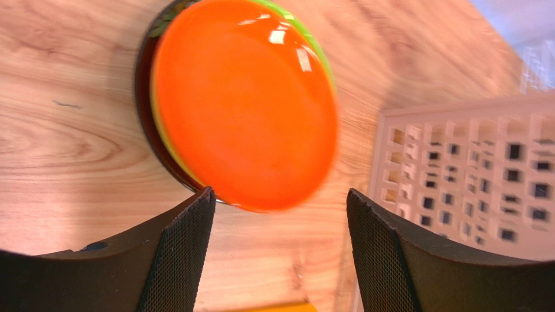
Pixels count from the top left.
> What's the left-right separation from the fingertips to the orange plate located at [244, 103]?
Left: 3 centimetres.
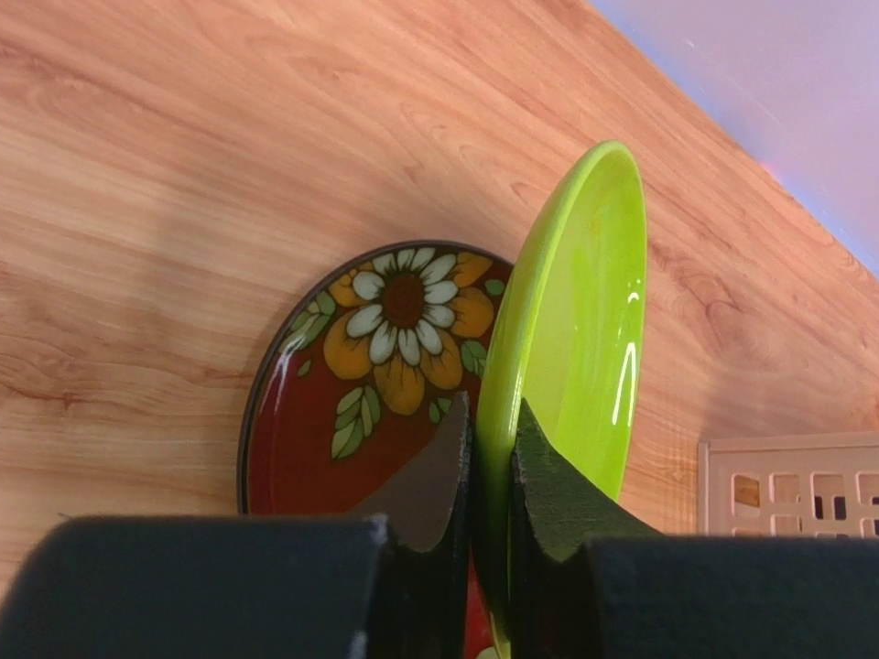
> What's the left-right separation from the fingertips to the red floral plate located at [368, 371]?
Left: 4 centimetres.
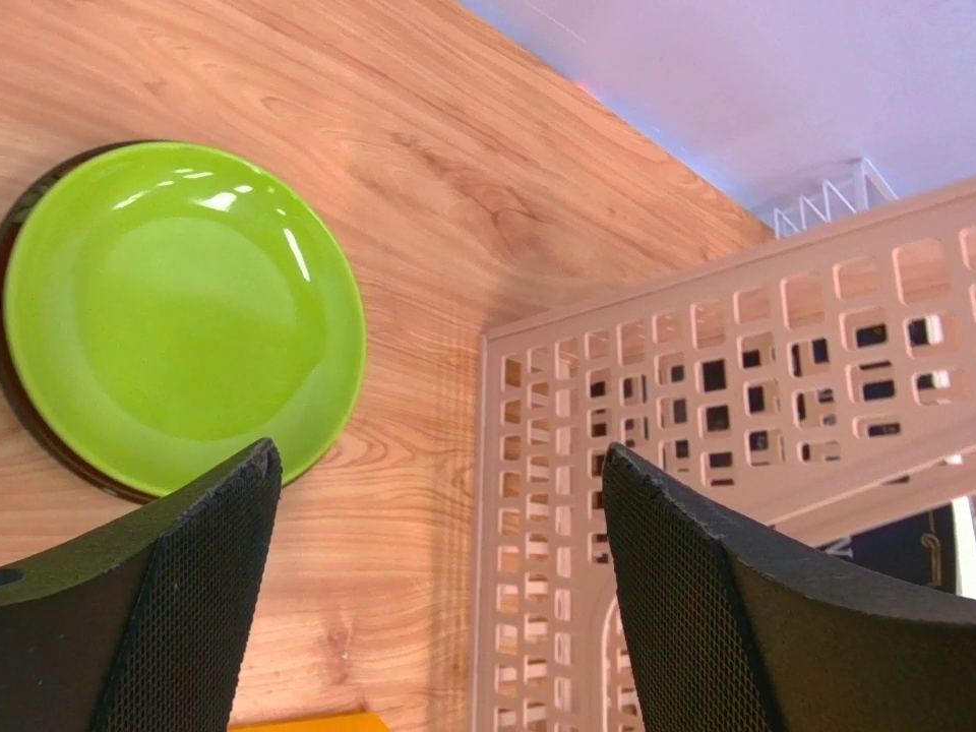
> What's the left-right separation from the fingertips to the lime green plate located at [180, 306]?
Left: 11 centimetres.
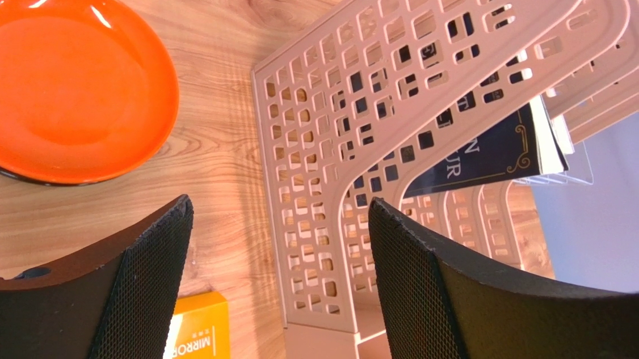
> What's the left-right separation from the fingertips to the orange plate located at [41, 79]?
Left: 16 centimetres.
